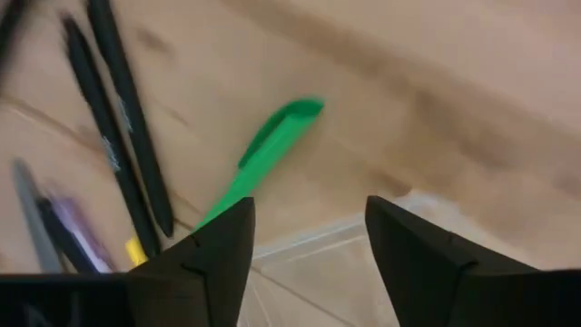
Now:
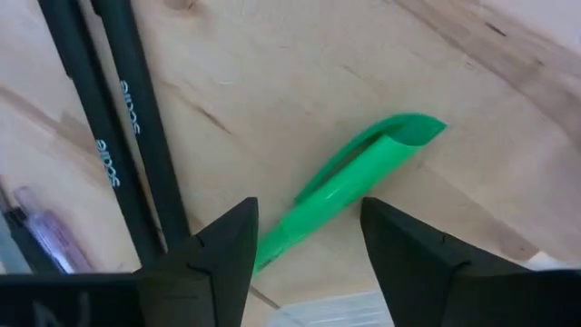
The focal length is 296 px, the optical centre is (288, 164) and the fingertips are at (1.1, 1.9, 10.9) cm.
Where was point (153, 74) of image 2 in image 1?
[138, 88]
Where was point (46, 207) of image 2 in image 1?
[67, 196]
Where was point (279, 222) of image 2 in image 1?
[231, 185]
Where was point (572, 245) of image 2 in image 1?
[434, 183]
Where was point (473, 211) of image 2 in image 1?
[361, 163]
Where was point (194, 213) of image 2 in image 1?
[171, 186]
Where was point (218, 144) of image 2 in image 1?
[184, 131]
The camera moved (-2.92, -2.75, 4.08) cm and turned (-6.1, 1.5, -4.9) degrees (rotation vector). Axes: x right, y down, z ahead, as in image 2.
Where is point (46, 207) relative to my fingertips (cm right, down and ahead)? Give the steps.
In image 1: (67, 196)
Lens distortion: small
With the camera's turn undone = (67, 196) rotated by (6.1, -1.5, 4.9) degrees = (55, 145)
Parallax in y = 145 - 207 = -62 px
Pixels from centre = 145 - 164 = -19 px
Depth = (focal length * move down - pixels from centre * move ahead) / parallax = (296 * (-2.75) - (-19) * 4.08) / (-62) = (-814 - (-77.52)) / (-62) = -736.48 / (-62) = 11.9 cm
Right of the camera ~ -9.9 cm
Down from the camera ~ 1.8 cm
Offset = (right, down, depth) - fingertips = (-9.9, 1.8, 11.9) - (1.1, 1.9, 10.9) = (-11.0, -0.1, 1.0) cm
Between the fingers? no
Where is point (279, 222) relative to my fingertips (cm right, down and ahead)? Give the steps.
In image 1: (231, 185)
Lens distortion: small
With the camera's turn undone = (231, 185) rotated by (6.1, -1.5, 4.9) degrees = (223, 148)
Parallax in y = 148 - 222 = -74 px
Pixels from centre = 148 - 164 = -16 px
Depth = (focal length * move down - pixels from centre * move ahead) / parallax = (296 * (-2.75) - (-16) * 4.08) / (-74) = (-814 - (-65.28)) / (-74) = -748.72 / (-74) = 10.1 cm
Right of the camera = (x - centre x) * depth / focal length = (279 - 288) * 10.1 / 296 = -0.3 cm
Down from the camera = (y - centre y) * depth / focal length = (222 - 164) * 10.1 / 296 = 2.0 cm
Offset = (right, down, depth) - fingertips = (-0.3, 2.0, 10.1) - (1.1, 1.9, 10.9) = (-1.4, 0.1, -0.8) cm
Between the fingers? yes
